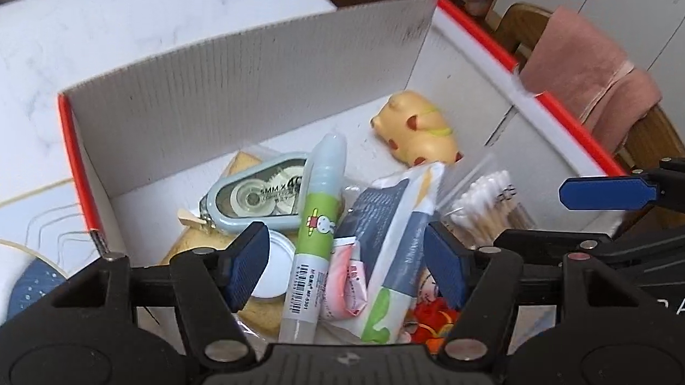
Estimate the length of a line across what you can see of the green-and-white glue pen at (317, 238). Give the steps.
True size ~ 1.8 cm
Edges: (297, 235), (332, 241)
Size in pixels = sqrt((332 - 297)**2 + (241 - 235)**2) = 36 px
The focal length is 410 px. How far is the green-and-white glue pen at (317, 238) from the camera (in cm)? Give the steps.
Distance = focal length * true size / size in pixels = 410 * 1.8 / 36 = 20.5 cm
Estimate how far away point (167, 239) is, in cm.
24.8
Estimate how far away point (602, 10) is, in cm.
144.8
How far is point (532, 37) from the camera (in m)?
0.56
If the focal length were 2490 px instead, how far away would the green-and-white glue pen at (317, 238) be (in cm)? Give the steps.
Distance = focal length * true size / size in pixels = 2490 * 1.8 / 36 = 124.5 cm
